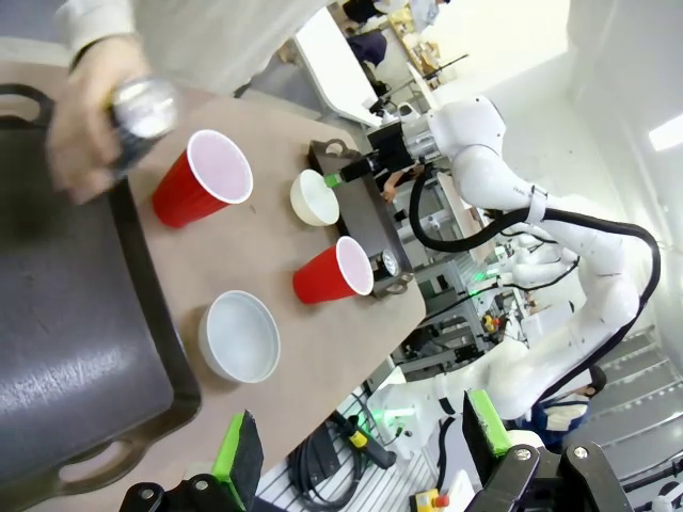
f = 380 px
As seen in the photo, which lies farther from the camera: the spot at (533, 102) or the spot at (642, 191)?
=> the spot at (533, 102)
As seen in the photo, which lies farther from the camera: the spot at (329, 273) or the spot at (650, 358)?
=> the spot at (650, 358)
As seen in the photo, which lies farther from the camera: the spot at (236, 291) or the spot at (94, 107)?
=> the spot at (236, 291)
How far apart, point to point, are the spot at (236, 291) and the spot at (94, 107)?
=> approximately 0.30 meters
What's the camera's distance to the spot at (565, 115)?
=> approximately 3.38 meters
The spot at (329, 273) is how far from the spot at (565, 115)?
=> approximately 4.01 meters
Please estimate how far the spot at (642, 191) lies from the spot at (650, 358).
=> approximately 1.71 meters
